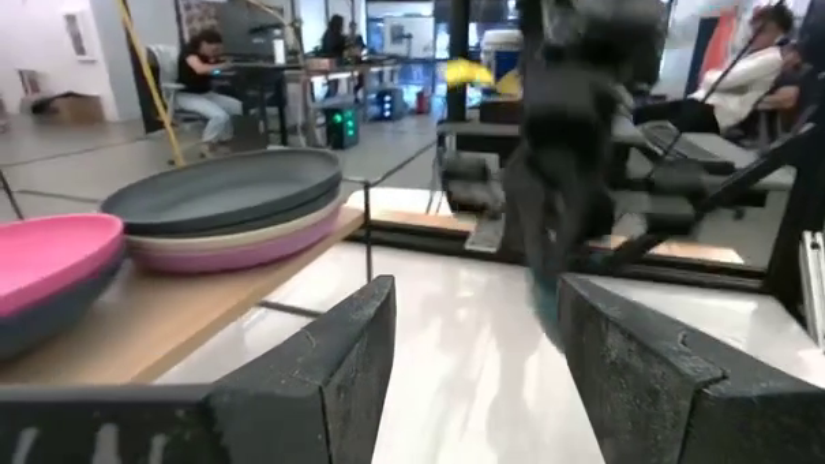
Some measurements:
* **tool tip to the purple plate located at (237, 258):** 10.4 inches
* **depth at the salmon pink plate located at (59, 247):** 11.4 inches
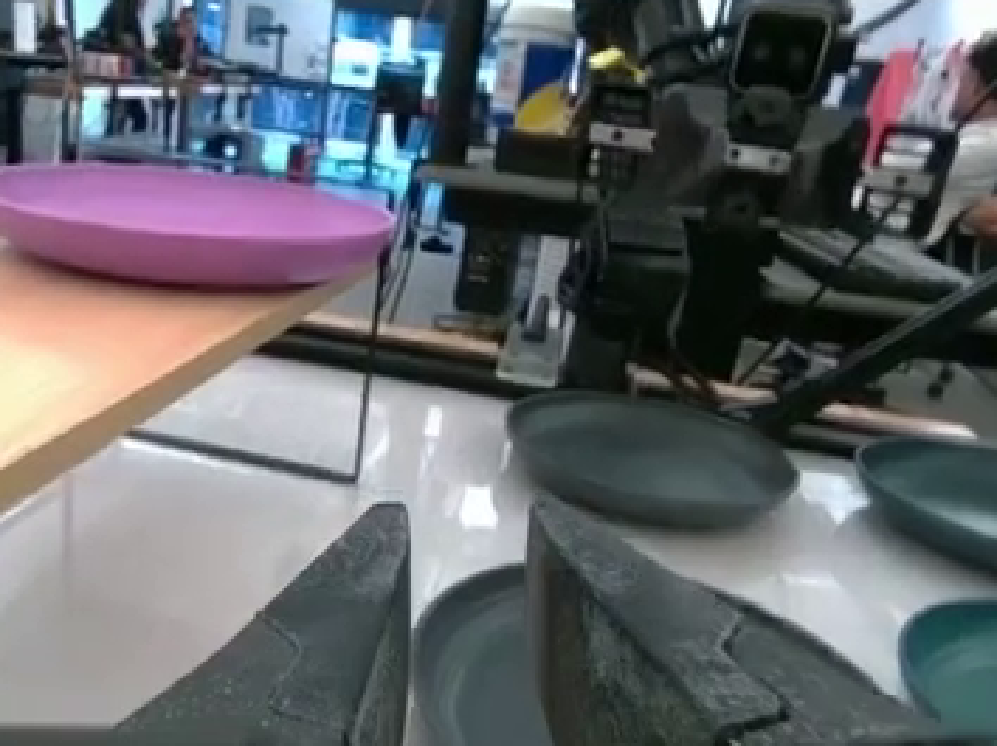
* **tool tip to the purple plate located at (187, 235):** 10.6 inches
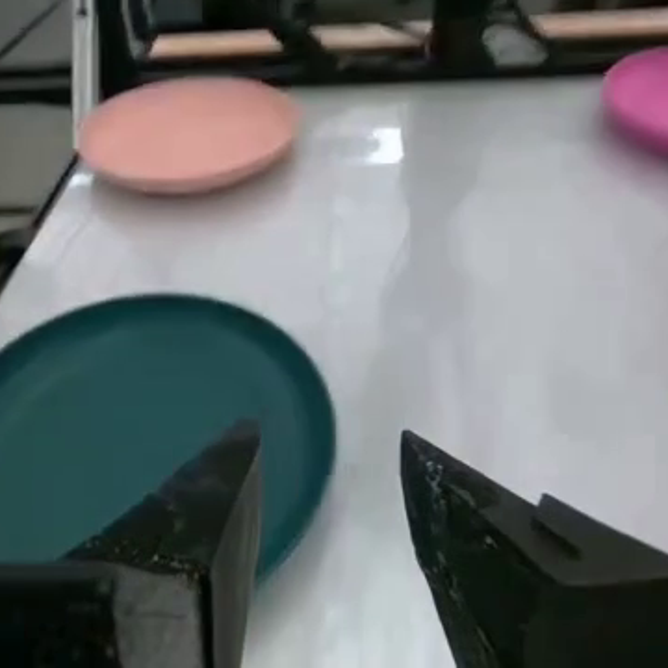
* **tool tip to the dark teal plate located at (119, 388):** 9.3 inches
